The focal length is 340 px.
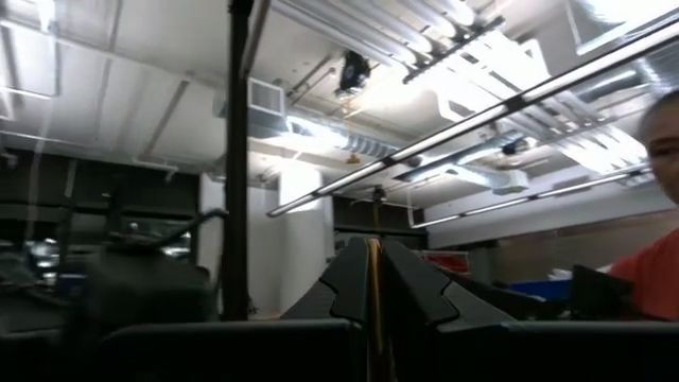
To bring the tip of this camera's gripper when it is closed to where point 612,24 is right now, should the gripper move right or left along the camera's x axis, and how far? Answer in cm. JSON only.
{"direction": "right", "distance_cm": 159.7}

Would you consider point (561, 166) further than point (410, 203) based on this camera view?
No

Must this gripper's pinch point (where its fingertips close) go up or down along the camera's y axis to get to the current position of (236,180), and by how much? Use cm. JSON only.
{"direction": "up", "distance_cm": 4.4}

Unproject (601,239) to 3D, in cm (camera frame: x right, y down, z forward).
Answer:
(340.1, 59.4, 448.2)

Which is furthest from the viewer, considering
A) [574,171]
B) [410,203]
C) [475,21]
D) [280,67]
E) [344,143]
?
[410,203]

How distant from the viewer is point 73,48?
265.1cm

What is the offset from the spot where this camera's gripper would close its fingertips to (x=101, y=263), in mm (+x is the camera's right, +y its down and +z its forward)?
(-137, 17, 69)

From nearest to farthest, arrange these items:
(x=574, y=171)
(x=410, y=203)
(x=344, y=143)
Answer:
1. (x=344, y=143)
2. (x=574, y=171)
3. (x=410, y=203)

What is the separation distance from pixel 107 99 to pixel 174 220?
189.3 cm

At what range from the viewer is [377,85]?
3233 mm

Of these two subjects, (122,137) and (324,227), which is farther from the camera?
(324,227)

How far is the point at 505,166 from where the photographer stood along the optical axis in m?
4.934

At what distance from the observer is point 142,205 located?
4.497 m

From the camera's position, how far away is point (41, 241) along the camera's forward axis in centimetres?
366.7

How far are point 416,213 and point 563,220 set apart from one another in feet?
7.603

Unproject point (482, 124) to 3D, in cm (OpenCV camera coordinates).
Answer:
(105.8, -52.9, 260.4)

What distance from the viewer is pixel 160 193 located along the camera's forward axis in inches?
184.40

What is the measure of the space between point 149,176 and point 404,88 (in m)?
3.589

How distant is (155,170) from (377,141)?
312.9 centimetres

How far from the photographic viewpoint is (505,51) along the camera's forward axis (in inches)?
92.36

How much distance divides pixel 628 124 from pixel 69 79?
17.287ft

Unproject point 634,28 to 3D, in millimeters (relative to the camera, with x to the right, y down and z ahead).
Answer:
(1678, -955, 1956)

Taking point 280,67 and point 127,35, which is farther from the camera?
point 280,67

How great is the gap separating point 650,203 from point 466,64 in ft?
11.534

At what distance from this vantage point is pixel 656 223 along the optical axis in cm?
412.9

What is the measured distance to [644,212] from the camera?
418.3 centimetres

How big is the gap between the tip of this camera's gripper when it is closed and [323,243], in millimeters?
4971
